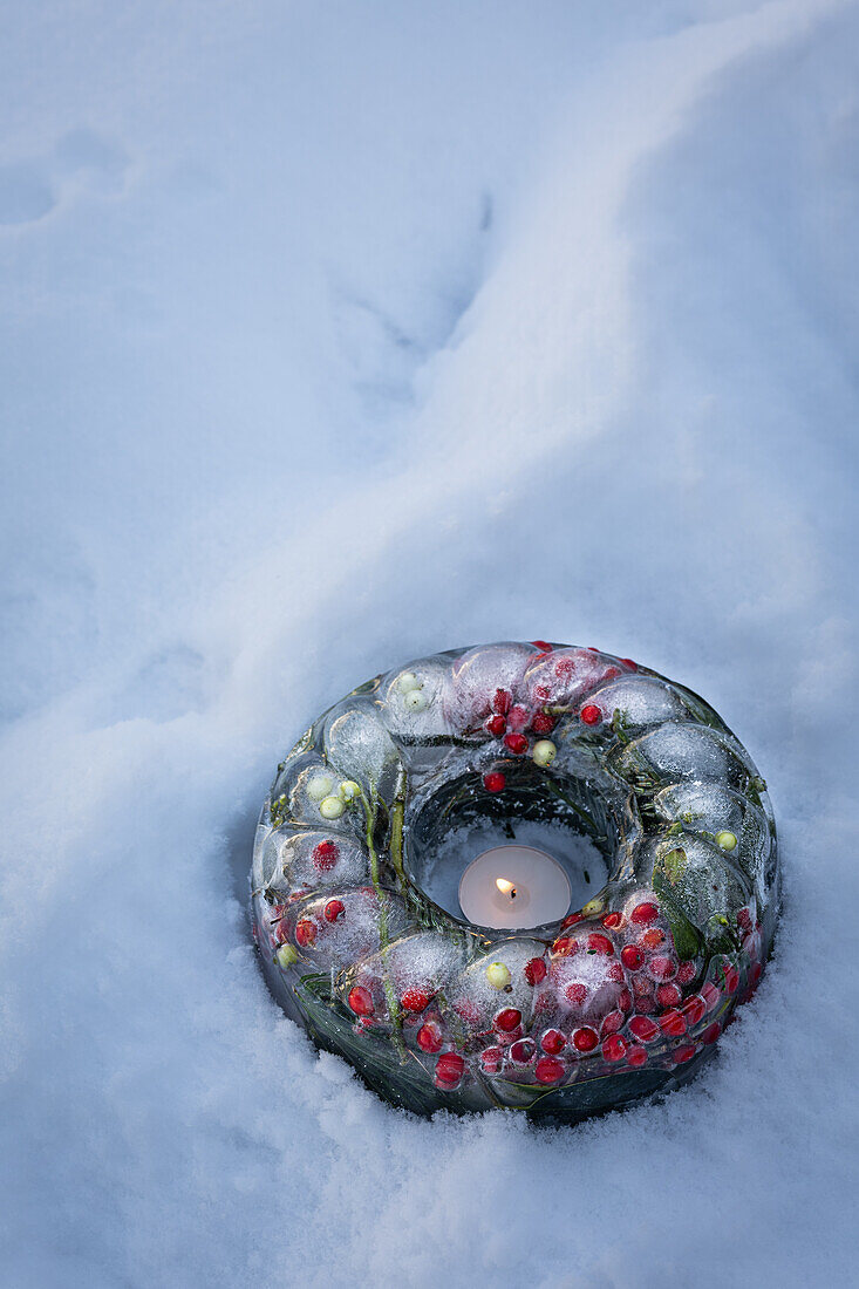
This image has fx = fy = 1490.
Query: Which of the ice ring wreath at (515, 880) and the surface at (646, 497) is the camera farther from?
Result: Depth comparison of the ice ring wreath at (515, 880) and the surface at (646, 497): the farther is the surface at (646, 497).
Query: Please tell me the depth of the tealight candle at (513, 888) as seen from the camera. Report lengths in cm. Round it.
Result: In camera coordinates, the tealight candle at (513, 888) has a depth of 54 cm.
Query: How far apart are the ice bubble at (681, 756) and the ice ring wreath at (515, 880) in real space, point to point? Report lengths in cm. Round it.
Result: Measured point to point, the ice bubble at (681, 756) and the ice ring wreath at (515, 880) are 8 cm apart.
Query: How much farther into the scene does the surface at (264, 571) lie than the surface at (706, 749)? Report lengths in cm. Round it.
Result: How much farther the surface at (264, 571) is than the surface at (706, 749) from the camera: 18 cm.
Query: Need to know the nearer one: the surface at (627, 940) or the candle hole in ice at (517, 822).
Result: Of the two, the surface at (627, 940) and the candle hole in ice at (517, 822), the one nearest the camera is the surface at (627, 940).
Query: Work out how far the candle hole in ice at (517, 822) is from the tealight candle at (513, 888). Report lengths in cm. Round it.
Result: The candle hole in ice at (517, 822) and the tealight candle at (513, 888) are 5 cm apart.
